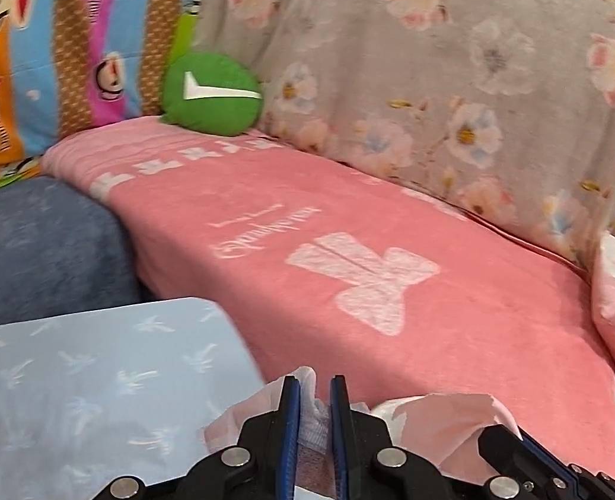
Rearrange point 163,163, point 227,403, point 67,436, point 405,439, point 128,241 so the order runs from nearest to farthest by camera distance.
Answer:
point 405,439
point 67,436
point 227,403
point 128,241
point 163,163

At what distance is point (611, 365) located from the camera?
21.42 inches

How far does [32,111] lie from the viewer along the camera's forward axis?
2.280ft

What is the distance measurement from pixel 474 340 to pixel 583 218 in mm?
603

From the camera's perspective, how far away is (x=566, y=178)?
77.6 centimetres

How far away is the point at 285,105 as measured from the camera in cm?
114.2

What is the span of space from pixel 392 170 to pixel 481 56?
43.9 cm

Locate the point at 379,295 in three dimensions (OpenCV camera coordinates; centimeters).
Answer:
(11.3, 7.0, 56.3)

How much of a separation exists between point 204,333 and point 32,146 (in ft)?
2.604

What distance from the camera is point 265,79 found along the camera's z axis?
1172mm

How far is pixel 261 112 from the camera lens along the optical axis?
1.226 m

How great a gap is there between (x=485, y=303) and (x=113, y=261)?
76.9 cm

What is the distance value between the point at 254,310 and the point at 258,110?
35.54 inches

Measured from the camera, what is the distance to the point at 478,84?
2.660ft

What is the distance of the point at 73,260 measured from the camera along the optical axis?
63.0 cm

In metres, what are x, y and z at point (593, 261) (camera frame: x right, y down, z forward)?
(0.793, 0.006, 0.786)

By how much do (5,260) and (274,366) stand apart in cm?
55.0

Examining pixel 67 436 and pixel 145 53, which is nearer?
pixel 67 436

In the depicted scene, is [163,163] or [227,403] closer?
[227,403]

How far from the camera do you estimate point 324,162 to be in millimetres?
1104

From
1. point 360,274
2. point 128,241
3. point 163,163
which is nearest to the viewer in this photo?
point 360,274

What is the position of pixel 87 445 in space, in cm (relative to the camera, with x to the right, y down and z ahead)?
(-23.2, 19.3, 28.7)
